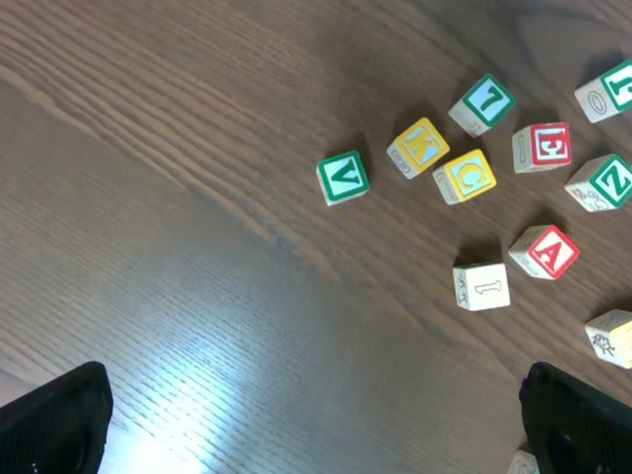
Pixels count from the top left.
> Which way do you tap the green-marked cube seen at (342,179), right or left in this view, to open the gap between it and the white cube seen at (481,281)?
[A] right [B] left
B
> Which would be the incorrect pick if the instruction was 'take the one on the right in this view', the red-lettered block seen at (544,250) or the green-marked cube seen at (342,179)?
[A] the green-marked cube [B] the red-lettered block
A
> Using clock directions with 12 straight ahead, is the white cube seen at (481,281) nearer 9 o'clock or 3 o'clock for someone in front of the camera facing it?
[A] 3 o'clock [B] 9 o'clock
B
